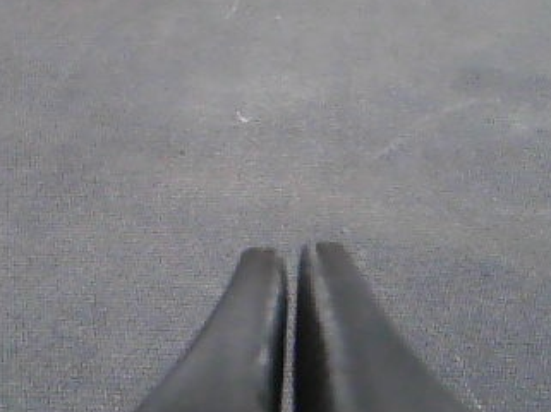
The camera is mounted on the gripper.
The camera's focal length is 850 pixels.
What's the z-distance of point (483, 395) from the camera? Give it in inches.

12.7 in.

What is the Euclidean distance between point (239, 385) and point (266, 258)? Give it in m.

0.030 m.

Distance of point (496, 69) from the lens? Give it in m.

0.543 m.

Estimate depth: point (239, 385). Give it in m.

0.084 m.

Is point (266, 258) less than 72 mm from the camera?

No.

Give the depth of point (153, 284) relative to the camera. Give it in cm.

37.3 cm.

